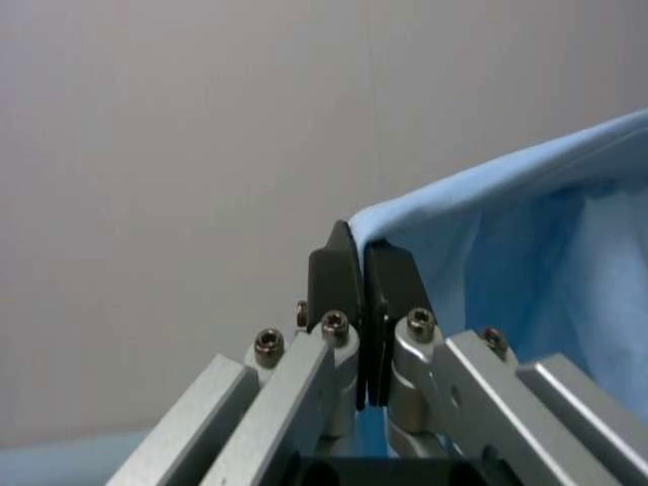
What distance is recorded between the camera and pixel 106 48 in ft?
2.120

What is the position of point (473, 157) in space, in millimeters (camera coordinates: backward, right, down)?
(-762, 353, -154)

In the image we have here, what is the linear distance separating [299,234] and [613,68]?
0.775 metres

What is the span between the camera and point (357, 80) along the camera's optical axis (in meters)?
0.749

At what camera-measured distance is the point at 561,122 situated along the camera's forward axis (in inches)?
29.89

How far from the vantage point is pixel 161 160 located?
25.81 inches

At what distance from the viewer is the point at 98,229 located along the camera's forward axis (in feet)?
2.165

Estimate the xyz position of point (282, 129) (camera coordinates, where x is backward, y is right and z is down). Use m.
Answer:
(-0.753, -0.088, -0.200)

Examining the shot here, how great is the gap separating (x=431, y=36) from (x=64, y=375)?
964 mm

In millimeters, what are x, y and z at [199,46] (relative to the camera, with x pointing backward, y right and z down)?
(-668, -248, -306)

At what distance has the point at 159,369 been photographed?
2.205 feet

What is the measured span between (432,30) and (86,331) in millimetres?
891

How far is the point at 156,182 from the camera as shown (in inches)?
25.84

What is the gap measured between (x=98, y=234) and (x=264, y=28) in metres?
0.478

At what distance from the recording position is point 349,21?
739 millimetres

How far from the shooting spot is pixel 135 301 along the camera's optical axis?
0.666m

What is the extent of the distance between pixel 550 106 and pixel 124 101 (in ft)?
3.055

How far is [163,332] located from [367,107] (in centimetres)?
57.1
